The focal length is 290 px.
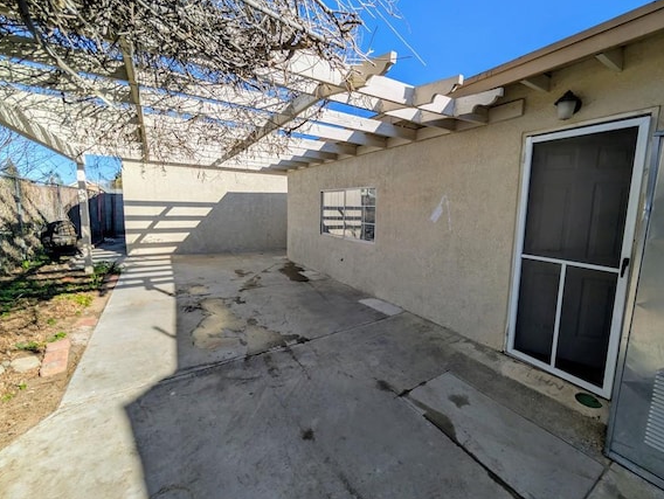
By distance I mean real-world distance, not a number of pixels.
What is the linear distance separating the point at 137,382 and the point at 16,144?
622cm

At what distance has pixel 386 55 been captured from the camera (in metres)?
1.89

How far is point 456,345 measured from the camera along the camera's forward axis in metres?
3.58

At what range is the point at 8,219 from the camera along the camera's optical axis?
6.56 m

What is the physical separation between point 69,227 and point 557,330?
10855mm

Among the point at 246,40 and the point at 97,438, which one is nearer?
the point at 246,40

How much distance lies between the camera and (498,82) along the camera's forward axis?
262cm

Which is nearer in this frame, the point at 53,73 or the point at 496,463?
the point at 496,463

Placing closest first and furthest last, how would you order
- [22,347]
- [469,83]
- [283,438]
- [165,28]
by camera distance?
[165,28], [283,438], [469,83], [22,347]

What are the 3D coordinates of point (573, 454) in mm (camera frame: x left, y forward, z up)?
(-1729, 1989, -1451)

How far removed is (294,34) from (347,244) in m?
4.93

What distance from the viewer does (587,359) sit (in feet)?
8.90

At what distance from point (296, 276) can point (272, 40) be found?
5886mm

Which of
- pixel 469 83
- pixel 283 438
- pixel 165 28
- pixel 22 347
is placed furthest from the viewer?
pixel 22 347

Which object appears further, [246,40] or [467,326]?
[467,326]

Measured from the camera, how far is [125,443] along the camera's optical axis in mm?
2167

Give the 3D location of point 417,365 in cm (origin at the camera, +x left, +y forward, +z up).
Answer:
(-96, 314, -126)

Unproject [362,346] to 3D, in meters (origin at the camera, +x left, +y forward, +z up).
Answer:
(-0.40, 3.57, -1.19)

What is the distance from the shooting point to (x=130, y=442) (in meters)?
2.18

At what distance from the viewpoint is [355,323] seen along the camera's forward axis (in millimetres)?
4293

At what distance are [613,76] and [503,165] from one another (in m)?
1.12

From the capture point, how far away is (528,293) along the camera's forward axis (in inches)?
123

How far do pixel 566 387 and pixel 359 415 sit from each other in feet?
6.84
